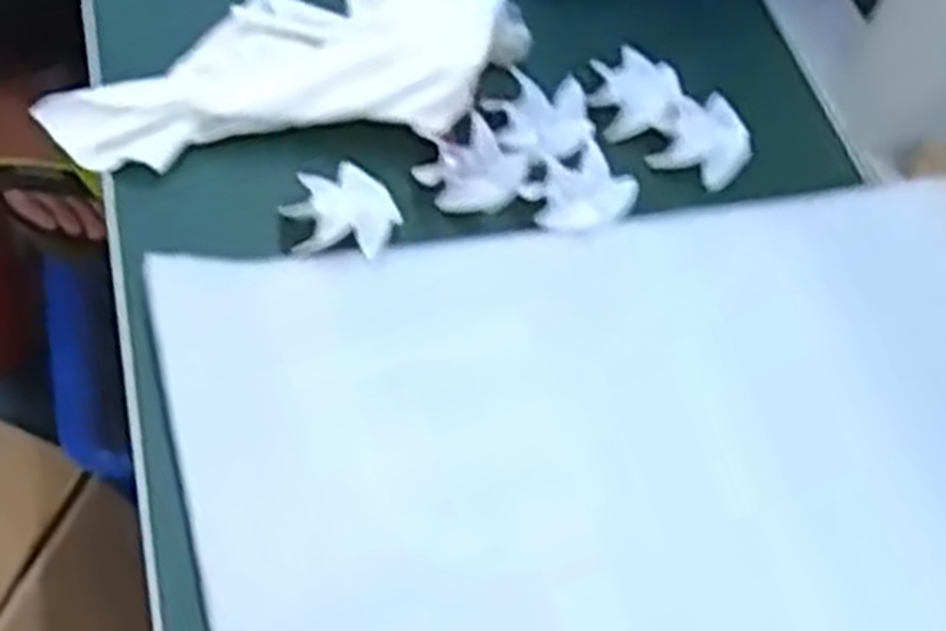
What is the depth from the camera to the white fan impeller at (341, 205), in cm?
41.5
